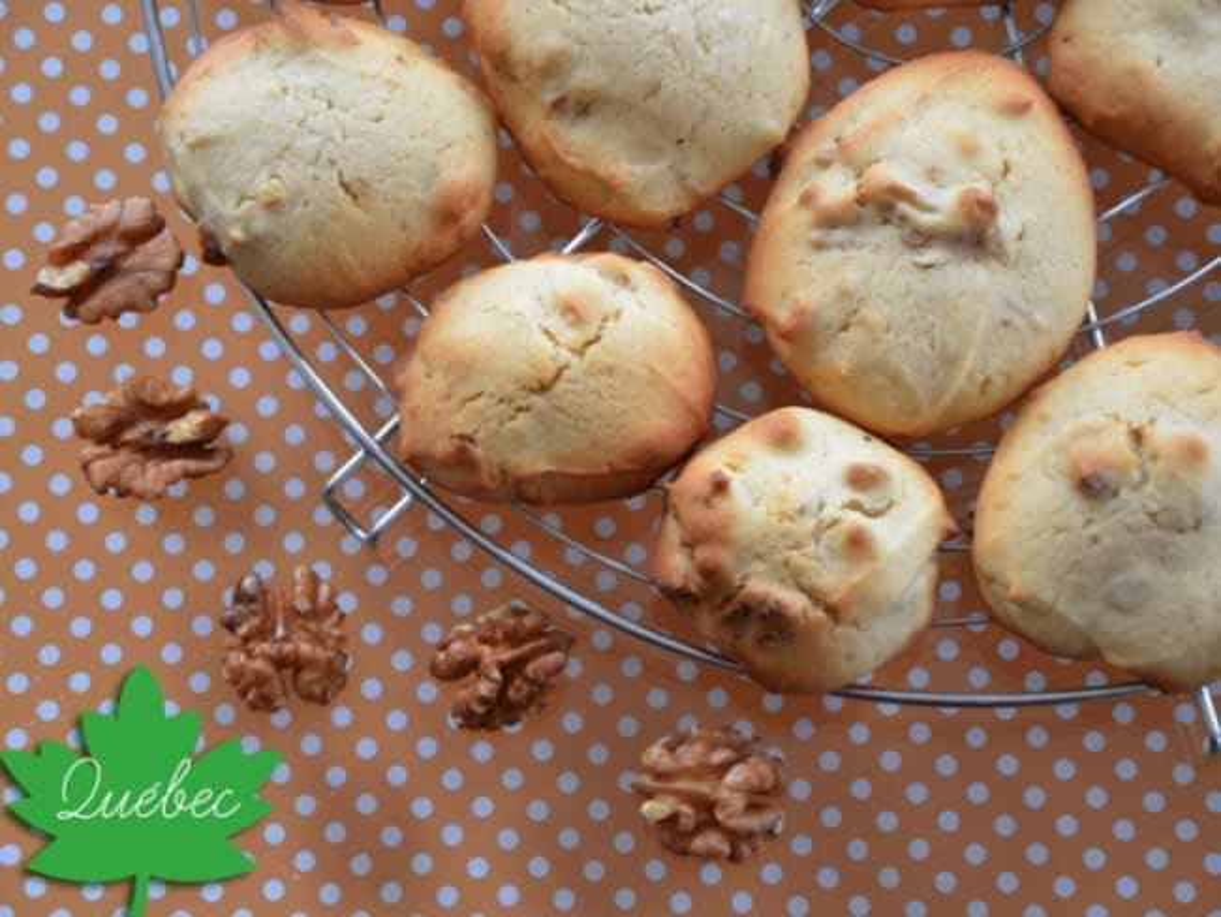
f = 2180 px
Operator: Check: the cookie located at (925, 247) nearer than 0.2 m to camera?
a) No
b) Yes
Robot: a
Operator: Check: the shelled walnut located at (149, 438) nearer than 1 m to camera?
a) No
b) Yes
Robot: b
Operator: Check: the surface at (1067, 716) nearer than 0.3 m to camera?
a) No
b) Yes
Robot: a
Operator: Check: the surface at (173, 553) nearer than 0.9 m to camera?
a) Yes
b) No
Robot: a
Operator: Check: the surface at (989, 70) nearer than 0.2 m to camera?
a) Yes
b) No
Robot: b
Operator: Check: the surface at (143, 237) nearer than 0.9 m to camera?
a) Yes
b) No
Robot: a
